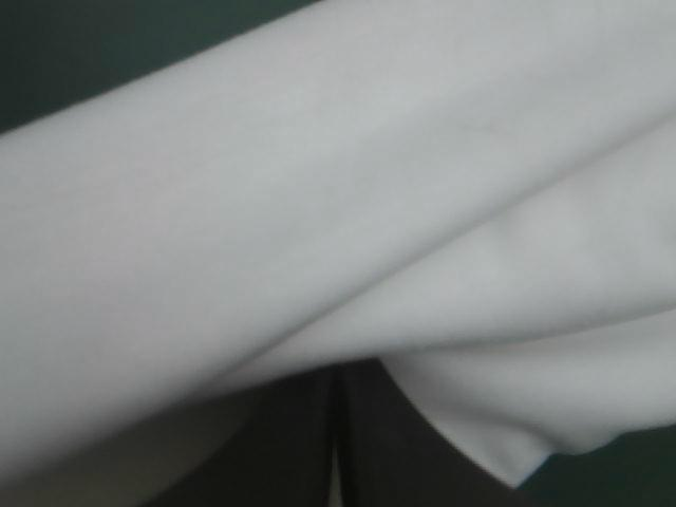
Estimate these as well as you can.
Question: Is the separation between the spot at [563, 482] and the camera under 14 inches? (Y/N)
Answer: Y

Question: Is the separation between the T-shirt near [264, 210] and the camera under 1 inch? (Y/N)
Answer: N

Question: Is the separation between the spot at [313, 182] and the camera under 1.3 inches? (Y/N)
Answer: N

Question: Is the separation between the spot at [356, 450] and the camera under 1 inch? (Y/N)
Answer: N

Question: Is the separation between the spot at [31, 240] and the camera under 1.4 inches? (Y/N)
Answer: N

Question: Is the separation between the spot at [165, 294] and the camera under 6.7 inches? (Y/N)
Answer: Y

